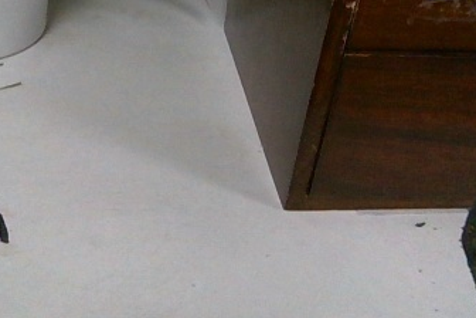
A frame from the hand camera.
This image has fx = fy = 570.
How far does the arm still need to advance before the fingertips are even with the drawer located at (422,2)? The drawer located at (422,2) is 0.186m ahead.
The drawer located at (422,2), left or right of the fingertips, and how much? Roughly 0.113m right for the drawer located at (422,2).
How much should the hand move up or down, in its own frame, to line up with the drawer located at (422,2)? Move 0.026m down.
